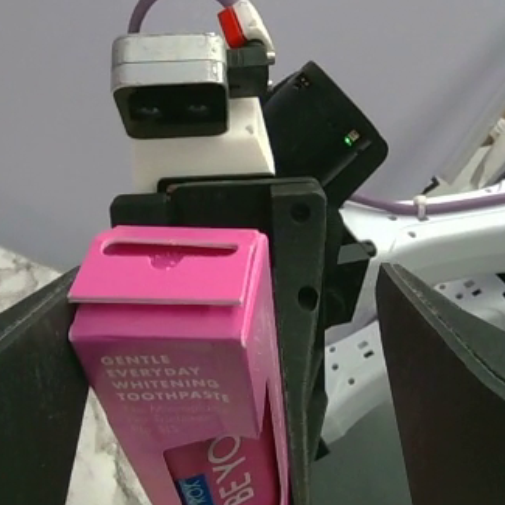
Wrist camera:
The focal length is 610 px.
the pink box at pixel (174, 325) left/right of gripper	left
